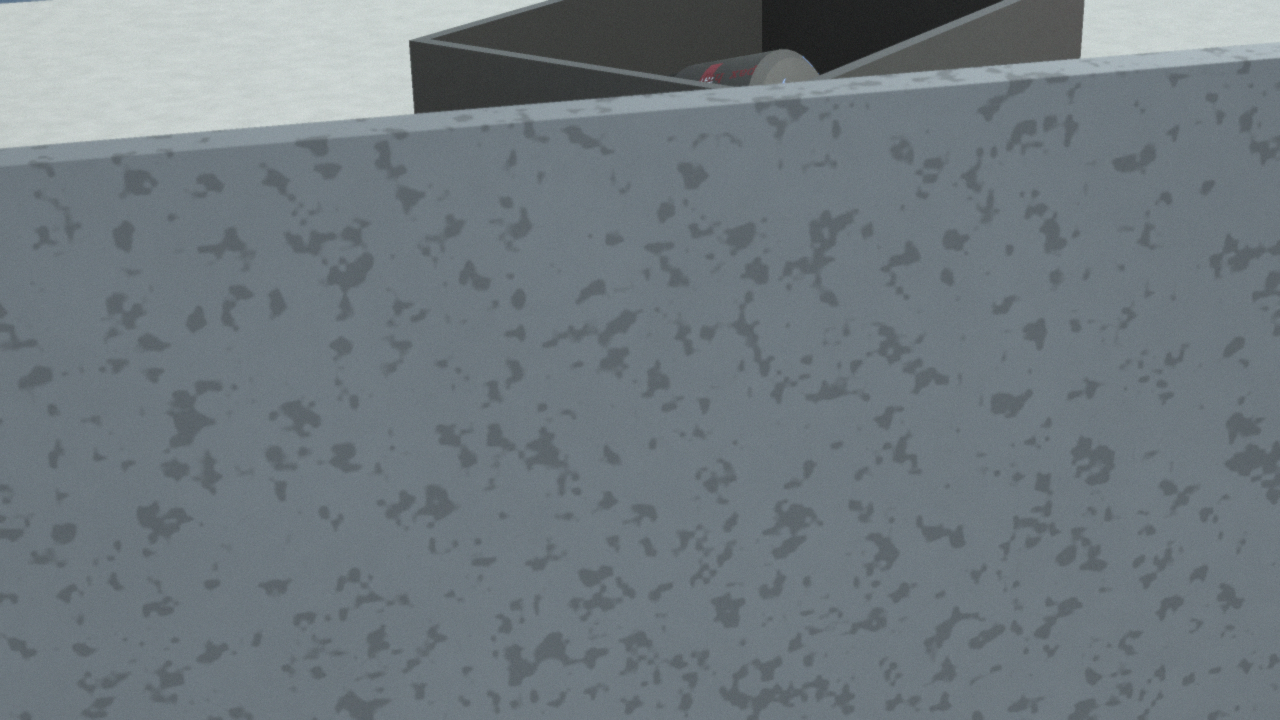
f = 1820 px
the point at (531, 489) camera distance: 605 mm
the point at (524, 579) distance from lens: 617 mm
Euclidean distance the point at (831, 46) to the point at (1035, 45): 205 mm
